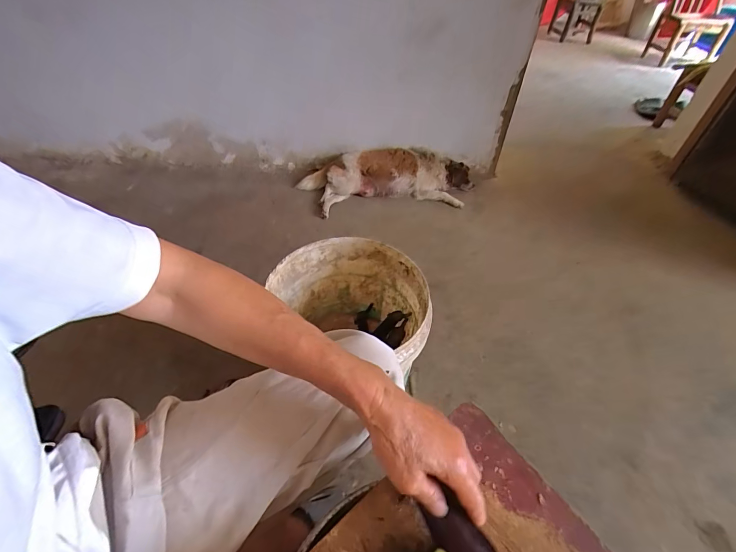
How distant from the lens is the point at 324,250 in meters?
0.718

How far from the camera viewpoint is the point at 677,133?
157.2 cm

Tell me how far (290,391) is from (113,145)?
1422 mm

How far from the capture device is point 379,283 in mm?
778

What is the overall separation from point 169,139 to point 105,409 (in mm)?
1202

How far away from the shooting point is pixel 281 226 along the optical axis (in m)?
1.272

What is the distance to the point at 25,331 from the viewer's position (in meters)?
0.237

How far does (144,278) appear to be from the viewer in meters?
0.261

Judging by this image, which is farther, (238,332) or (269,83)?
(269,83)

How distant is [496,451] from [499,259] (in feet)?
2.713

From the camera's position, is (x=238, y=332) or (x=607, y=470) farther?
(x=607, y=470)

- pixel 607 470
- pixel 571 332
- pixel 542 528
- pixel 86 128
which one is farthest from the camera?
pixel 86 128

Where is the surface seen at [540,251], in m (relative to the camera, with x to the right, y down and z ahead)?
(0.555, -0.078, 1.156)

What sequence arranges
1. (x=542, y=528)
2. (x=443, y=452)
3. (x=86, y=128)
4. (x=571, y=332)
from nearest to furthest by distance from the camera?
(x=443, y=452), (x=542, y=528), (x=571, y=332), (x=86, y=128)

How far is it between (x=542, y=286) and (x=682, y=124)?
1.192 m

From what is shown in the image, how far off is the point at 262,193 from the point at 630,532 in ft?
4.420

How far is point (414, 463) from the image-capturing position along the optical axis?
291 mm

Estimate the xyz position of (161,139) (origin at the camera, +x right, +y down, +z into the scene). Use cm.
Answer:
(-75.3, -49.8, 131.0)

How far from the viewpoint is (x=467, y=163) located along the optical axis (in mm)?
1447

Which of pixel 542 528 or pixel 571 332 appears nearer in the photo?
pixel 542 528

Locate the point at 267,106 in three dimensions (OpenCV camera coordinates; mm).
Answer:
(-320, -540, 1141)

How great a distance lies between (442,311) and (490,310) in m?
0.143

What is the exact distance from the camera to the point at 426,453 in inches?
11.65
